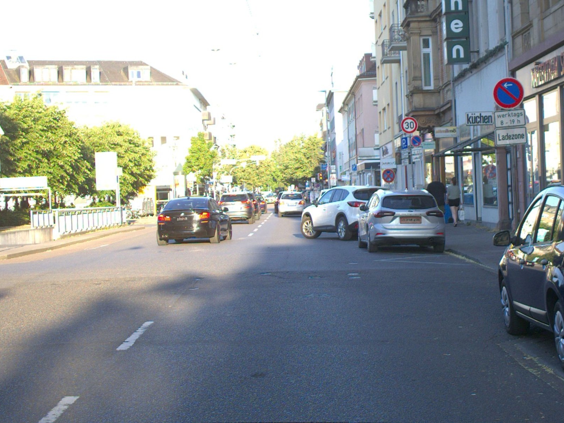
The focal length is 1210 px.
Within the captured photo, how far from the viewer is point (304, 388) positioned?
9.34 metres

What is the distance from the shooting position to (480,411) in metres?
8.43

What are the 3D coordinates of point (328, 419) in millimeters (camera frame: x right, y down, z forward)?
(305, 1375, 8036)

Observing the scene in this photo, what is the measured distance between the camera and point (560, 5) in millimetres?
28591

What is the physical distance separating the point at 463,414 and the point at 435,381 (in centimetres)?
153

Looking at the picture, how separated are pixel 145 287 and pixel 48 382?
9648 millimetres

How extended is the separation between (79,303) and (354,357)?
6.82 meters

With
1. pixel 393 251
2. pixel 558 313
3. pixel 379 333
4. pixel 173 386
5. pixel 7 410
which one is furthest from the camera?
pixel 393 251

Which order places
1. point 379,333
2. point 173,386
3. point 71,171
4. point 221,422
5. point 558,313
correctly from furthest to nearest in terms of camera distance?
point 71,171 → point 379,333 → point 558,313 → point 173,386 → point 221,422

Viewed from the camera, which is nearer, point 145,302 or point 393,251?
point 145,302

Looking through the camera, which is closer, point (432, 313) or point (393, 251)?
point (432, 313)

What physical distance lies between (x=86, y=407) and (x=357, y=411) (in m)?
1.90

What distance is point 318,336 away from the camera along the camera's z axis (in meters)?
12.4

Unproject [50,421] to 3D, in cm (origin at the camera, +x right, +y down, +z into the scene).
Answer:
(-153, 139, 804)

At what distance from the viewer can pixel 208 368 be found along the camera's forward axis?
1035cm

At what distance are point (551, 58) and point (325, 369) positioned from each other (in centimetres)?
2039

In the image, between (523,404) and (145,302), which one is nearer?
(523,404)

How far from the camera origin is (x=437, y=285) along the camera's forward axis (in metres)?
18.5

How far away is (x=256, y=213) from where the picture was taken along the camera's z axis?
61.4 meters

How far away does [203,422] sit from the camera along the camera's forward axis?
7.92 meters

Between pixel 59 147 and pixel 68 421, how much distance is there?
66.6 m

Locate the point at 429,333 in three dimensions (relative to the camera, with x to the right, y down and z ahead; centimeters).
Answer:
(154, 127, 1258)

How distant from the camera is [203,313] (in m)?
14.7
